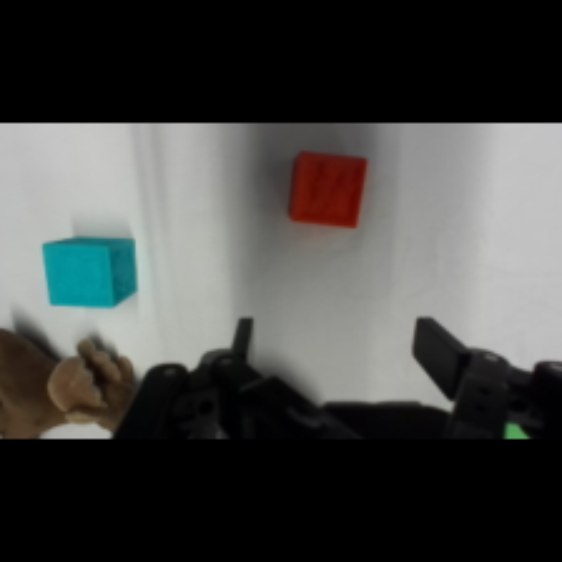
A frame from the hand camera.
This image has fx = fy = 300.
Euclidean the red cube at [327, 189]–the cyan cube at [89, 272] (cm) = 21.6
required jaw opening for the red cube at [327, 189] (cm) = 5.8
